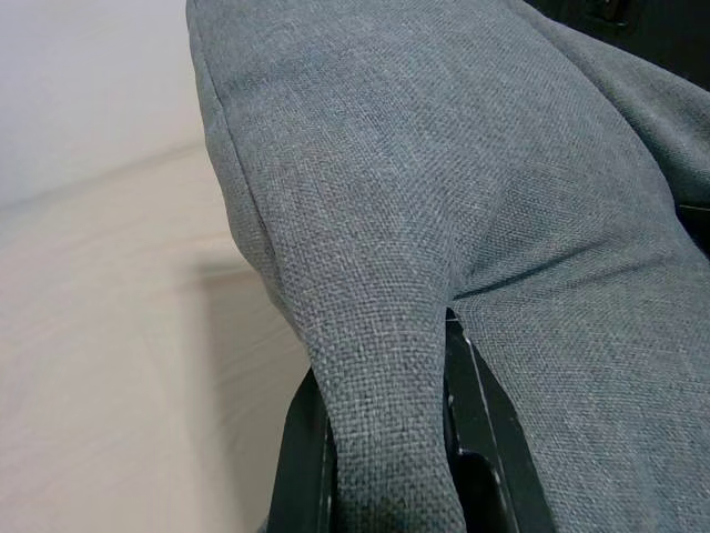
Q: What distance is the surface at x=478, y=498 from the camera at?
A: ~2.5 inches
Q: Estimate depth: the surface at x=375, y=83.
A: ~4.4 inches
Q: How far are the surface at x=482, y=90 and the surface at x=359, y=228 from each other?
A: ~2.6 inches
